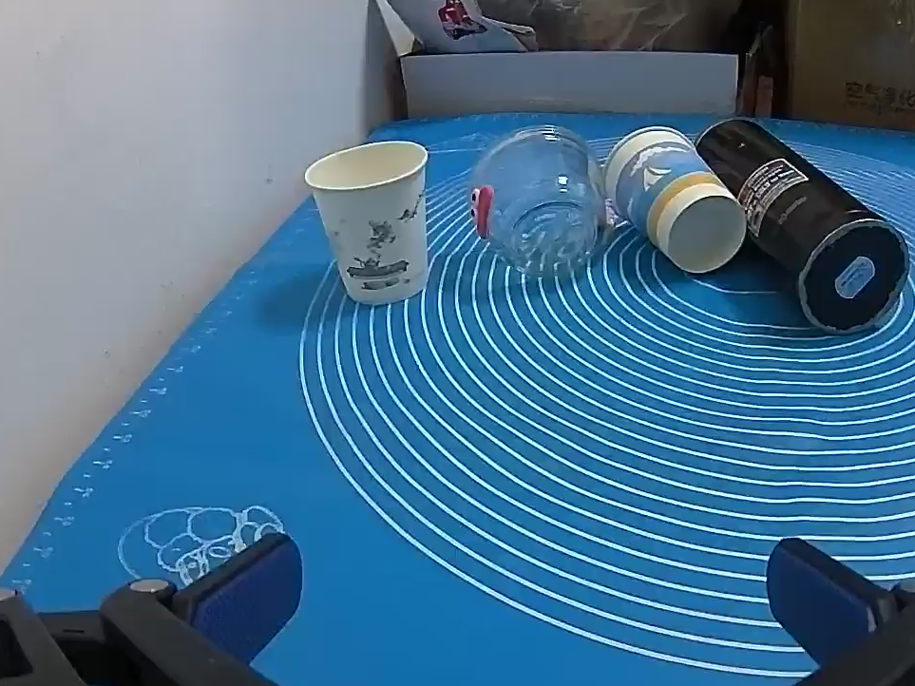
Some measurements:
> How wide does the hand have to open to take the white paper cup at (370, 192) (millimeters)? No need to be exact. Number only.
57
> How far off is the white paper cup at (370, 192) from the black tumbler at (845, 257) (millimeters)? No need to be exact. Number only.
248
